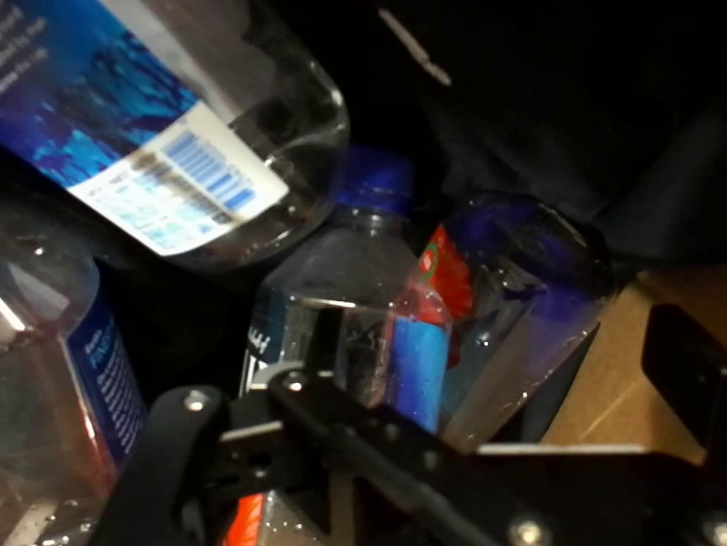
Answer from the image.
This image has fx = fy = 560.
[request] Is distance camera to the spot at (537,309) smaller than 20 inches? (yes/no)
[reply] Yes
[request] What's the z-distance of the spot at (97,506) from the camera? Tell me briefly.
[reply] Around 7.1 inches.
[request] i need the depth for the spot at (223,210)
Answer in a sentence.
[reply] It's about 5.7 inches away.
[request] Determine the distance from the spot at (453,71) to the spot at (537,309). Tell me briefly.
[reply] Just about 4.1 inches.
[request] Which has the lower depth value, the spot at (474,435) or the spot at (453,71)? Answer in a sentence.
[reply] The closer one is the spot at (453,71).
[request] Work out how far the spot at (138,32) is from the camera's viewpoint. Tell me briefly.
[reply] 4.6 inches.
